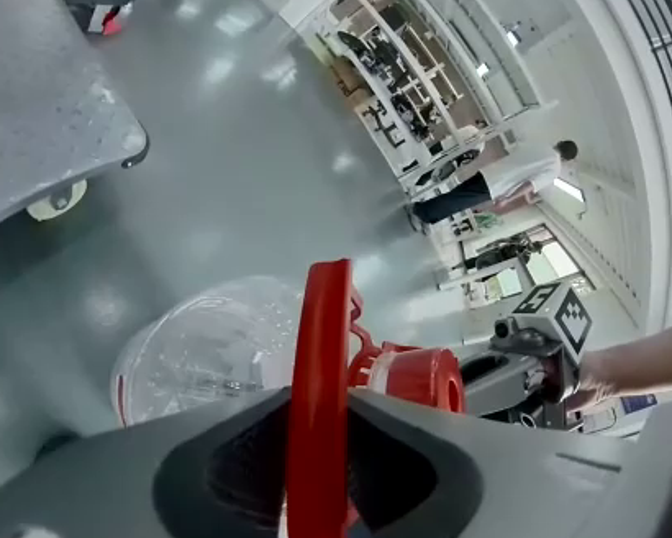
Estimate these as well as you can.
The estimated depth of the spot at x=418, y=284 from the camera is 1.9 metres.
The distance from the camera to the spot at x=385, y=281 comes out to 1.4 metres.
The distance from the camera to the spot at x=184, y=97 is 0.7 metres.
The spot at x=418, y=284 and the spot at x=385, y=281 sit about 0.6 metres from each other.
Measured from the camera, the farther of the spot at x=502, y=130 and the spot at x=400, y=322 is the spot at x=502, y=130.
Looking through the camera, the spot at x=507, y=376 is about 0.2 metres away.
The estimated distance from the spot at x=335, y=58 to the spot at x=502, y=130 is 1.8 metres.
